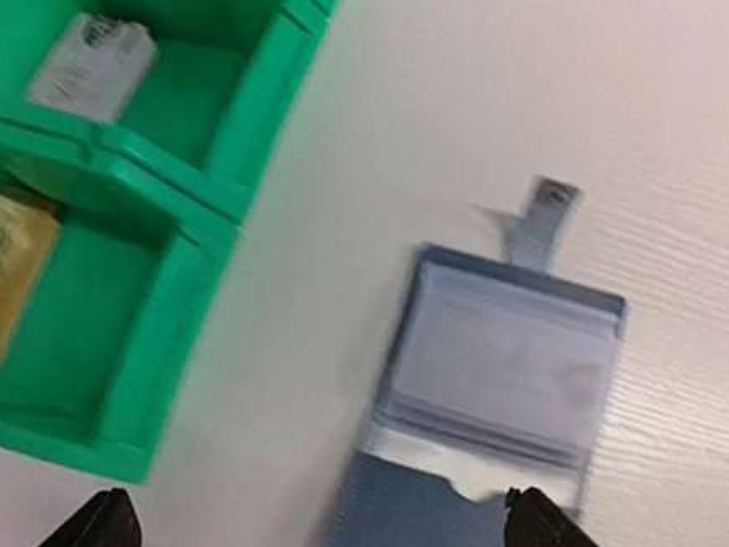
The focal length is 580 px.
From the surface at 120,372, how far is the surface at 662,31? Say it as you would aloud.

thirty-six centimetres

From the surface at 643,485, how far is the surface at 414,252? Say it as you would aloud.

sixteen centimetres

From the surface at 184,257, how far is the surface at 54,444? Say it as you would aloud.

nine centimetres

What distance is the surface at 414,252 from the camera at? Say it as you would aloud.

twenty-seven centimetres

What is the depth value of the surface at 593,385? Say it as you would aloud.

twenty-five centimetres

